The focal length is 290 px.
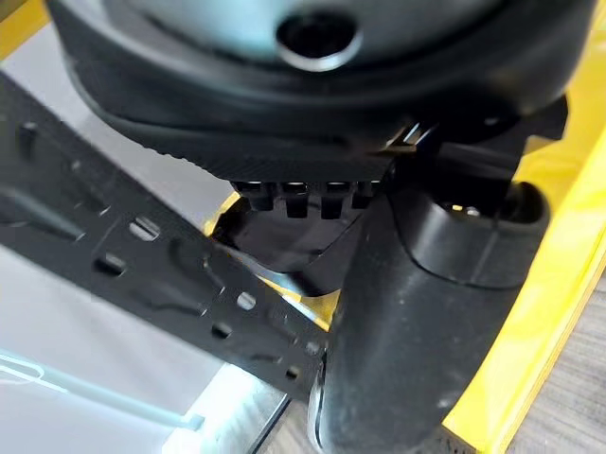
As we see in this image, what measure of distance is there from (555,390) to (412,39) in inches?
26.58

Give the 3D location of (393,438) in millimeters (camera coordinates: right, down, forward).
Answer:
(23, 59, 85)

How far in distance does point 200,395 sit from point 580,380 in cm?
104.9

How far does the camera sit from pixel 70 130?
113mm

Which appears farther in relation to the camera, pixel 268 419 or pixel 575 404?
pixel 268 419

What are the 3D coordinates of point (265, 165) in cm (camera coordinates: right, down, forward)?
(-1.4, -2.0, 7.5)

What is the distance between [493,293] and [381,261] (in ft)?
0.082

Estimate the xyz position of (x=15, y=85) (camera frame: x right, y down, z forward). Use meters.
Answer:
(-0.112, -0.058, 0.101)

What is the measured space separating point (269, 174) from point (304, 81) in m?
0.035

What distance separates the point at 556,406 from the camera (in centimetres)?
48.6

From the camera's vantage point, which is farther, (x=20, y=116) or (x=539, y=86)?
(x=20, y=116)

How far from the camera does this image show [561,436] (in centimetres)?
46.0

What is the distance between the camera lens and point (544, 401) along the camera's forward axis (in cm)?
49.7

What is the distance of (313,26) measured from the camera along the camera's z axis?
4.1 cm

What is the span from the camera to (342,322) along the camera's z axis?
8.1 cm

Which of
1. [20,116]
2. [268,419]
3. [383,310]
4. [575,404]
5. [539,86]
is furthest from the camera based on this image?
[268,419]

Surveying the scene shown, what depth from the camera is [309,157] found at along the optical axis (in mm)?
65

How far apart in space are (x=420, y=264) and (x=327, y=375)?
4.9 centimetres

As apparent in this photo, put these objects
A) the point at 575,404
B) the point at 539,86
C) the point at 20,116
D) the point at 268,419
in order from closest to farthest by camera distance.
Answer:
the point at 539,86
the point at 20,116
the point at 575,404
the point at 268,419

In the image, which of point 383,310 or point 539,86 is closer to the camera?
point 539,86

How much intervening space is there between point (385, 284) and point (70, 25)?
74 mm

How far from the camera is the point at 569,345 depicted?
518mm

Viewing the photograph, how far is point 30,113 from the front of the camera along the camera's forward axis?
0.346 feet
